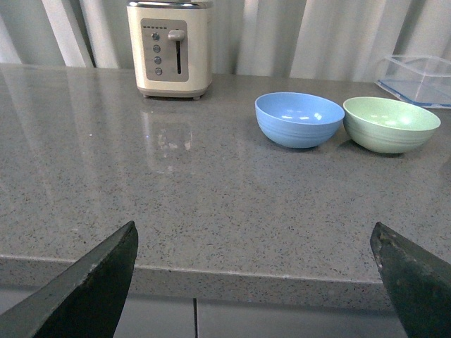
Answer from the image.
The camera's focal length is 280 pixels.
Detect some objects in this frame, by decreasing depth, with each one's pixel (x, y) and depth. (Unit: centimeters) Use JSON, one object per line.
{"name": "clear plastic container", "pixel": [423, 81], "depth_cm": 59.8}
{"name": "cream toaster", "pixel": [171, 41], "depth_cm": 51.3}
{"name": "blue bowl", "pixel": [290, 120], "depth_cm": 47.0}
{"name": "light green bowl", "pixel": [378, 124], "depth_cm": 37.3}

